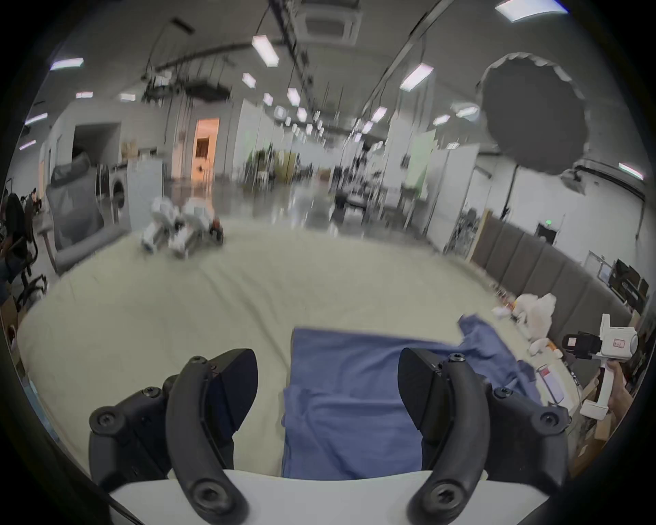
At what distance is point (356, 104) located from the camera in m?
5.523

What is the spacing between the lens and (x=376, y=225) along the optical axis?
11.869 ft

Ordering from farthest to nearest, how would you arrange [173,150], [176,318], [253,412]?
[173,150] → [176,318] → [253,412]

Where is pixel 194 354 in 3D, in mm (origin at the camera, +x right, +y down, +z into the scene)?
(-248, 169, 277)

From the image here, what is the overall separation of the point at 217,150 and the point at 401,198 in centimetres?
617.5

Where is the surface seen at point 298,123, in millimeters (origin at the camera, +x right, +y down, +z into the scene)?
(-1076, -5035, 5784)

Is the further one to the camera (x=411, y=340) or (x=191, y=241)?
(x=191, y=241)

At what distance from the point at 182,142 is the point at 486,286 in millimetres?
8368

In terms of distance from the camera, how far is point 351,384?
0.990 ft

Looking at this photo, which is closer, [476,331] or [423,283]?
[476,331]

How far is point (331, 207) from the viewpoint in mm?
4288

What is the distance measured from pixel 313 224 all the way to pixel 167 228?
240.8 cm

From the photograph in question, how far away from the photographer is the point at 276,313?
433 millimetres

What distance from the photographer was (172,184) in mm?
4602

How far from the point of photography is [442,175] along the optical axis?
2.930m

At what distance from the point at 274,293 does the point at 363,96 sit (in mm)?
8051

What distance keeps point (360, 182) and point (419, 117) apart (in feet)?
11.471

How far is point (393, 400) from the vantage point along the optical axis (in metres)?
0.276

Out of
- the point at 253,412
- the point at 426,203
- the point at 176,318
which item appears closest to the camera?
the point at 253,412

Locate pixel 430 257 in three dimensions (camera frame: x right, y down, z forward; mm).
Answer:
(578, -33, 1006)

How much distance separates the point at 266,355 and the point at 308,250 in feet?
1.659

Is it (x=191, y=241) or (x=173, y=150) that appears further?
(x=173, y=150)

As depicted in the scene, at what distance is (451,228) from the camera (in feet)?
8.276
